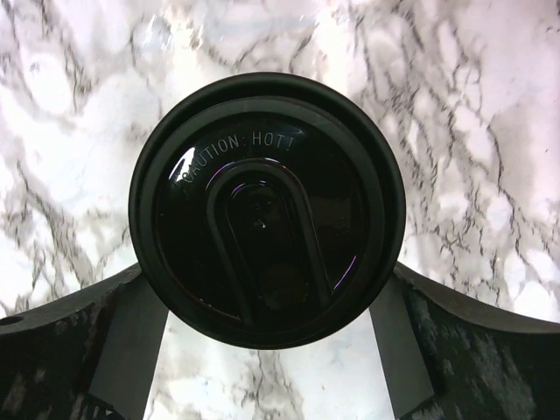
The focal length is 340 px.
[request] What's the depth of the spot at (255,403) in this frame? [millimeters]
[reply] Close to 237mm.
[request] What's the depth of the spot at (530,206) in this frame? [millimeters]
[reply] Close to 193mm.
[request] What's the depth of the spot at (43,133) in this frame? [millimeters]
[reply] Close to 206mm.
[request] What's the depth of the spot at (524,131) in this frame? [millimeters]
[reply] Close to 185mm.
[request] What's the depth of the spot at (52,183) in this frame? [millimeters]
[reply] Close to 212mm.
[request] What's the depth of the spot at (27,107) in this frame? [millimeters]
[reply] Close to 203mm.
